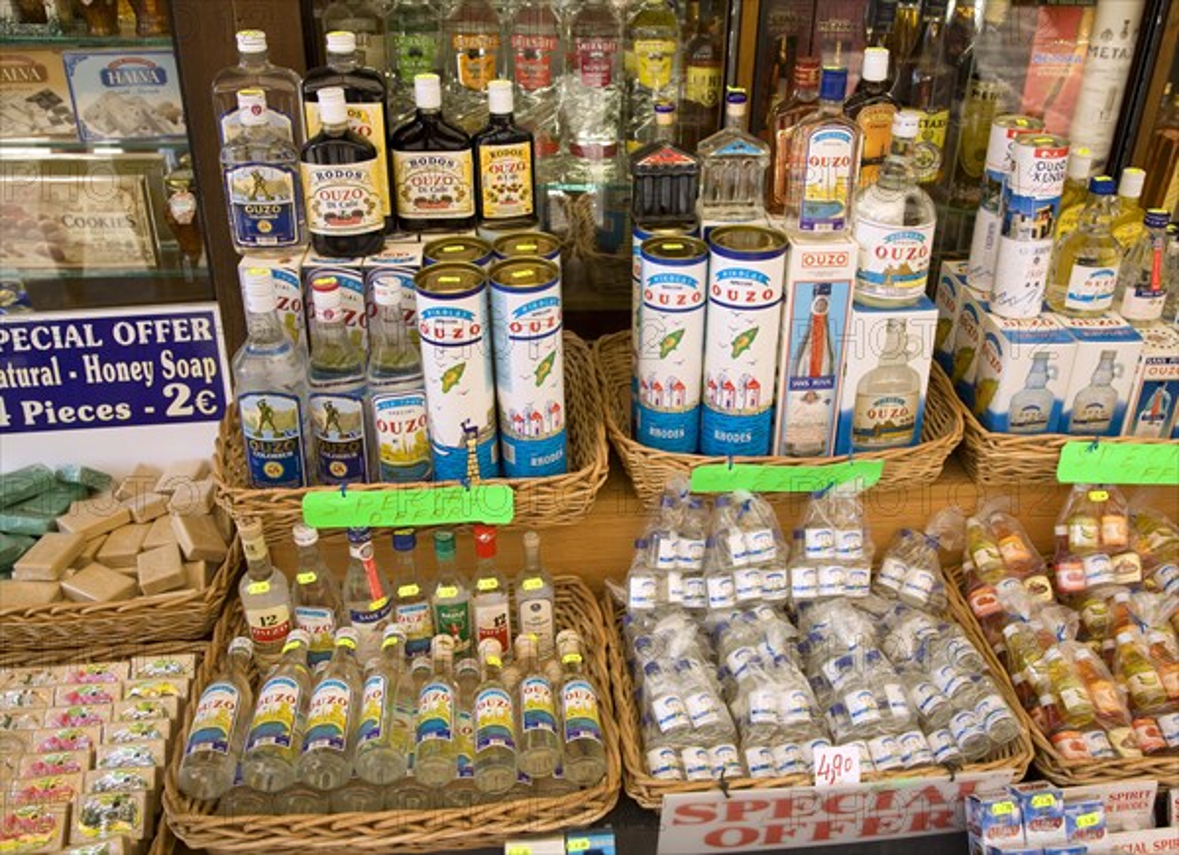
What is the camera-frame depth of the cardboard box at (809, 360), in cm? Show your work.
Edges: (823, 237), (804, 457)
Real size across the view ≈ 36.8 cm
Size in pixels = √((823 - 804)² + (457 - 237)²) = 221 px
Focal length ≈ 1060 px
Depth = focal length × real size / size in pixels = 1060 × 36.8 / 221 = 176.5 cm
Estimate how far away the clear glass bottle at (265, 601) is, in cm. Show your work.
Edges: (245, 517), (273, 661)
Real size across the view ≈ 25.4 cm
Size in pixels = √((273 - 245)² + (661 - 517)²) = 147 px
Depth = focal length × real size / size in pixels = 1060 × 25.4 / 147 = 183.2 cm
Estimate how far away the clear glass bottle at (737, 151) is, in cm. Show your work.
Edges: (732, 86), (734, 223)
Real size across the view ≈ 24.3 cm
Size in pixels = √((734 - 732)² + (223 - 86)²) = 137 px
Depth = focal length × real size / size in pixels = 1060 × 24.3 / 137 = 188.0 cm
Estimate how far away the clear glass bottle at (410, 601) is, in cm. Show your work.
Edges: (398, 530), (420, 656)
Real size across the view ≈ 22.4 cm
Size in pixels = √((420 - 398)² + (656 - 530)²) = 128 px
Depth = focal length × real size / size in pixels = 1060 × 22.4 / 128 = 185.5 cm
